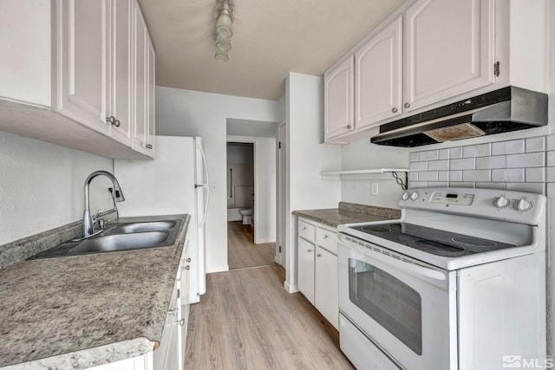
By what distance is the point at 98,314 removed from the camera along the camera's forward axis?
1.77 ft

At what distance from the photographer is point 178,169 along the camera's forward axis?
2.07m

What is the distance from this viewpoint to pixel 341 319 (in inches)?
59.8

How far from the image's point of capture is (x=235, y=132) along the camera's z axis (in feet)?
12.1

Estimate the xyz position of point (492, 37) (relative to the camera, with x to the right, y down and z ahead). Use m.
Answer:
(0.97, -0.66, 1.00)

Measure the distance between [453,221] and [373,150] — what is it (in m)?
0.96

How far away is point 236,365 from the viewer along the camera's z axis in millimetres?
1468

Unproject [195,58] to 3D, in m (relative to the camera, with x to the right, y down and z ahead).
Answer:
(-0.77, -1.19, 2.10)

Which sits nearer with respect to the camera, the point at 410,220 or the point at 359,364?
the point at 359,364

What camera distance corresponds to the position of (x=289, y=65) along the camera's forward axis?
2.25 m

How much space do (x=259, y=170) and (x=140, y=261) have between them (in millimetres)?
3400

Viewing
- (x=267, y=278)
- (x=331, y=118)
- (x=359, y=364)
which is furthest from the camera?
(x=267, y=278)

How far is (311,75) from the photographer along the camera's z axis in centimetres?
246

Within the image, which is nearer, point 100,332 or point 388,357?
point 100,332

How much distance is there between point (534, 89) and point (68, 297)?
6.43 feet

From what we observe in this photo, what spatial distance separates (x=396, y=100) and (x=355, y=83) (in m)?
0.51

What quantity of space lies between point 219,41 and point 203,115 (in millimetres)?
1466

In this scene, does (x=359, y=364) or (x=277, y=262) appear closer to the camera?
(x=359, y=364)

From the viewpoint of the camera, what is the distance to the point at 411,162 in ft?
5.65

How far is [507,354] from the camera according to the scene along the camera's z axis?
957 millimetres

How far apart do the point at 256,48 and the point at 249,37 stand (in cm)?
16

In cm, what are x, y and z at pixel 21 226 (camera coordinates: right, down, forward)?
(-107, 17, 94)

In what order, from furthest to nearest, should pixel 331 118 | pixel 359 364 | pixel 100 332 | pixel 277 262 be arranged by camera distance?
pixel 277 262, pixel 331 118, pixel 359 364, pixel 100 332
